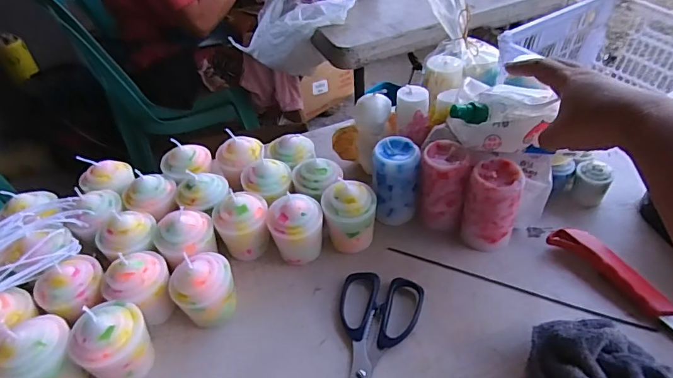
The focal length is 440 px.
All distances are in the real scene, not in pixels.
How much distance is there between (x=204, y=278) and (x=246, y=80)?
97.9 cm

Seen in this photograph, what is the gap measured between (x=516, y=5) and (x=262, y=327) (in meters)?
0.894

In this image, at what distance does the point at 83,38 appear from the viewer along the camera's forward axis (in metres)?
1.071

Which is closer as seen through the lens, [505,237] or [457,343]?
[457,343]

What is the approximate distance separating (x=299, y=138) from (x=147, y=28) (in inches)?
30.99

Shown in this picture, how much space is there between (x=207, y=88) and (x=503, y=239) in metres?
1.005

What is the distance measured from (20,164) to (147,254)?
158.0 centimetres

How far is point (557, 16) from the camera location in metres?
0.932

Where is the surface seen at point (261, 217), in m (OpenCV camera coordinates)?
(-0.078, 0.029, 0.463)

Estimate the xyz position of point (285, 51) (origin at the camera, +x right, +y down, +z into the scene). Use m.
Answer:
(-0.113, -0.307, 0.987)

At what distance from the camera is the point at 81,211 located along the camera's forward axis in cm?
46.2

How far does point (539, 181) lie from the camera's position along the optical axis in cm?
45.8

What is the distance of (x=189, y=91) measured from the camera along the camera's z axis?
4.065 feet

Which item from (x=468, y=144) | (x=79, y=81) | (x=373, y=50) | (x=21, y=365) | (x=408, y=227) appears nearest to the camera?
(x=21, y=365)

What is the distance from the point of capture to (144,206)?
0.478 m

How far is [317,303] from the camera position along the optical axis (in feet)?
1.465

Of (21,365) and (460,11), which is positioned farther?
(460,11)

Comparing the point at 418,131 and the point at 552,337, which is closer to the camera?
the point at 552,337

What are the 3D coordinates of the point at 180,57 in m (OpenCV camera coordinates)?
(-0.416, -0.352, 1.180)

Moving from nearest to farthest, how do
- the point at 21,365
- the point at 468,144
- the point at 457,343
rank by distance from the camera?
the point at 21,365
the point at 457,343
the point at 468,144

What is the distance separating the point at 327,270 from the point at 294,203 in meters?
0.086

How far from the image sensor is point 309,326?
16.87 inches

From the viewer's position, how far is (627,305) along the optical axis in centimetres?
41.2
